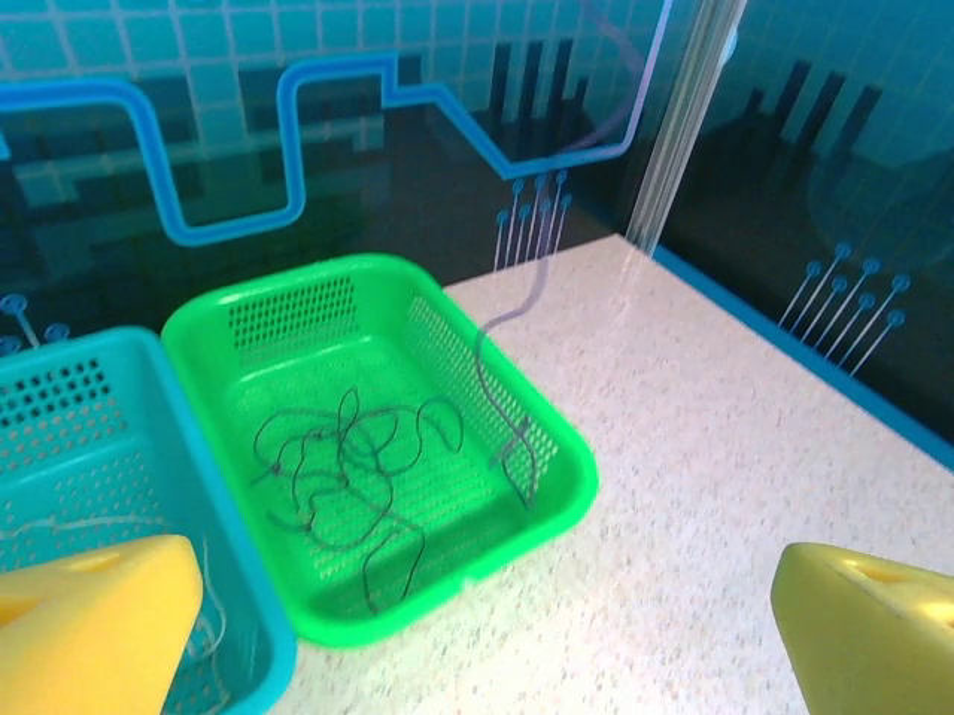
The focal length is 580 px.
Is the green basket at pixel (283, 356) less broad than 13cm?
No.
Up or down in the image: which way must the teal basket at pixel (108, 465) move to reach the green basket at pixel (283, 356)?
Up.
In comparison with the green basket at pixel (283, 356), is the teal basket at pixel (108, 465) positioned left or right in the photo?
Left.
